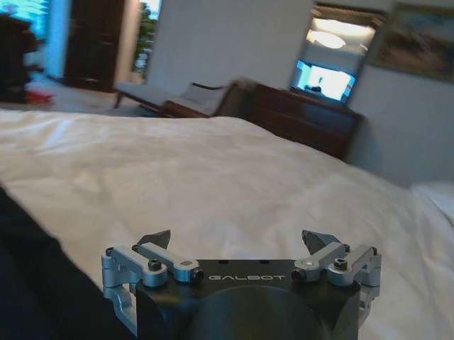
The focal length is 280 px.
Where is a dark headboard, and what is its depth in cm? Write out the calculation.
Position in the image: (301, 120)
Edge pixels: (253, 100), (352, 137)
Span in pixels = √((352 − 253)² + (137 − 100)²) = 106 px
Physical span ≈ 110.3 cm
Distance from the camera = focal length × physical span / span in pixels = 280 × 110.3 / 106 = 291.4 cm
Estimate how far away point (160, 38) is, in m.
4.198
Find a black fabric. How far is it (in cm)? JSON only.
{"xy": [51, 301], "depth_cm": 23.6}
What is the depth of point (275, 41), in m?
3.362
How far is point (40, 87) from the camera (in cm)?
377.7
